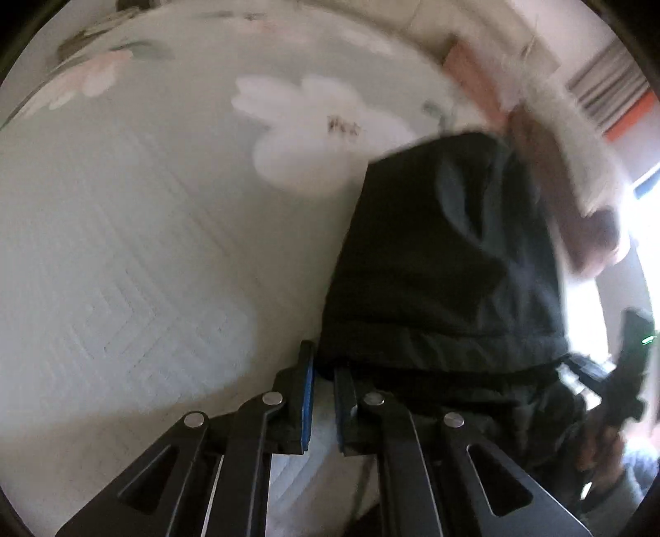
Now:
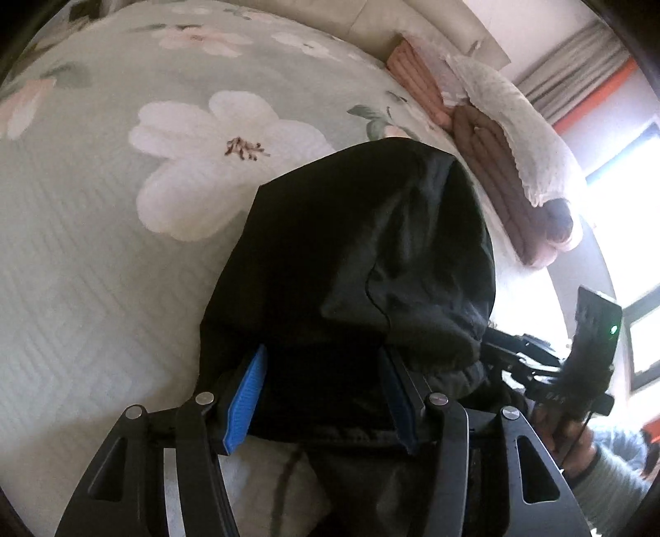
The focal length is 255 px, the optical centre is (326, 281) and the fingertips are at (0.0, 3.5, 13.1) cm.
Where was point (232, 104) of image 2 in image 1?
[322, 86]
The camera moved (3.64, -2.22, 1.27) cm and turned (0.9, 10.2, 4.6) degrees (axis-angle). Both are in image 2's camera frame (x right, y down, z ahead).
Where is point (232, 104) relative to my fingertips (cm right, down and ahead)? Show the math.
Same point in image 1: (322, 86)
Lens distortion: too large to triangulate
Estimated depth ≈ 19.3 cm
Right of the camera ≈ -9.3 cm
Down from the camera ≈ -17.4 cm
Offset = (right, down, depth) - fingertips = (-9.3, -17.4, 19.3) - (0.0, 3.5, 13.1) = (-9.3, -20.9, 6.2) cm
Is that point where the fingertips would close? no
